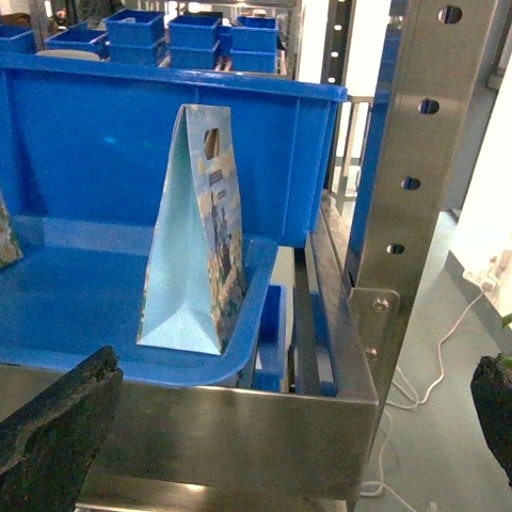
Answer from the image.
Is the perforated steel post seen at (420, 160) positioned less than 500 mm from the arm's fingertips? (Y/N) Y.
